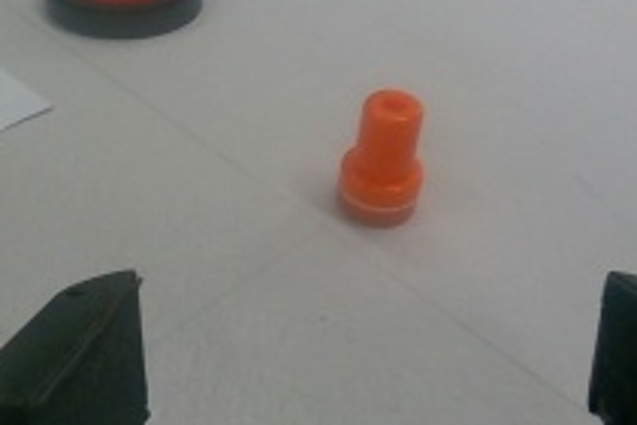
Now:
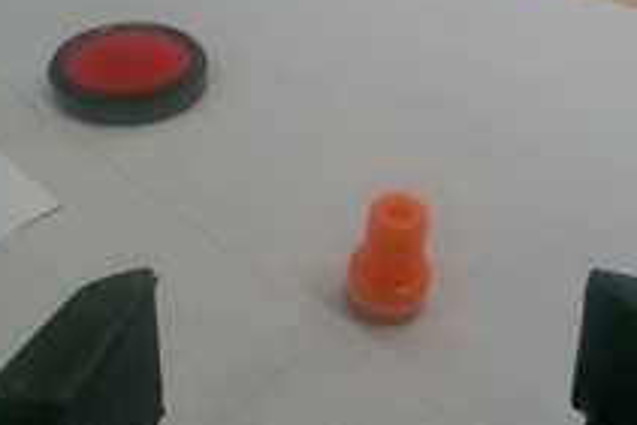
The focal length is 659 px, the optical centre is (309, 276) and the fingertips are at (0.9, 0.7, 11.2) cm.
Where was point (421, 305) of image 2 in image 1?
[412, 207]
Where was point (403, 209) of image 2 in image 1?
[396, 103]
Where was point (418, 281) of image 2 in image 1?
[409, 182]
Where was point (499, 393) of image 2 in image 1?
[488, 292]
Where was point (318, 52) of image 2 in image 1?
out of view
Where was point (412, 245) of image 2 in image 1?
[404, 144]
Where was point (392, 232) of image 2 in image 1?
[386, 124]
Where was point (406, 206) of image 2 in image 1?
[399, 101]
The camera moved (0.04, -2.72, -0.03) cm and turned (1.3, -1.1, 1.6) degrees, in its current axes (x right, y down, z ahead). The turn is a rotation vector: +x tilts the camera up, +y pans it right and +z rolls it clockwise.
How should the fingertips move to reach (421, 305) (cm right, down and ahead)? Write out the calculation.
Match in image 1: (412, 207)
Lens distortion: small
Without the rotation = (412, 207) rotated by (-1.3, 1.1, -1.6) degrees = (423, 219)
Parallax in y = 219 - 305 = -86 px
Pixels from centre = 219 - 276 = -57 px
Depth = (focal length · move down - pixels from centre · move ahead) / parallax = (659 · (-2.72) - (-57) · (-0.03)) / (-86) = (-1792.48 - 1.71) / (-86) = -1794.19 / (-86) = 20.9 cm
Right of the camera = (x - centre x) · depth / focal length = (421 - 309) · 20.9 / 659 = 3.6 cm
Down from the camera = (y - centre y) · depth / focal length = (305 - 276) · 20.9 / 659 = 0.9 cm
Offset = (right, down, depth) - fingertips = (3.6, 0.9, 20.9) - (0.9, 0.7, 11.2) = (2.7, 0.2, 9.7) cm
Is that point where the fingertips would close? no
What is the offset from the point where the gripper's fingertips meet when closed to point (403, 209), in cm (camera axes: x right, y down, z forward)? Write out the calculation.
Match in image 1: (396, 103)
Lens distortion: small
Without the rotation = (396, 103) rotated by (-1.3, 1.1, -1.6) degrees = (404, 116)
Parallax in y = 116 - 209 = -93 px
Pixels from centre = 116 - 276 = -160 px
Depth = (focal length · move down - pixels from centre · move ahead) / parallax = (659 · (-2.72) - (-160) · (-0.03)) / (-93) = (-1792.48 - 4.8) / (-93) = -1797.28 / (-93) = 19.3 cm
Right of the camera = (x - centre x) · depth / focal length = (403 - 309) · 19.3 / 659 = 2.8 cm
Down from the camera = (y - centre y) · depth / focal length = (209 - 276) · 19.3 / 659 = -2.0 cm
Offset = (right, down, depth) - fingertips = (2.8, -2.0, 19.3) - (0.9, 0.7, 11.2) = (1.9, -2.7, 8.1) cm
Is that point where the fingertips would close? no
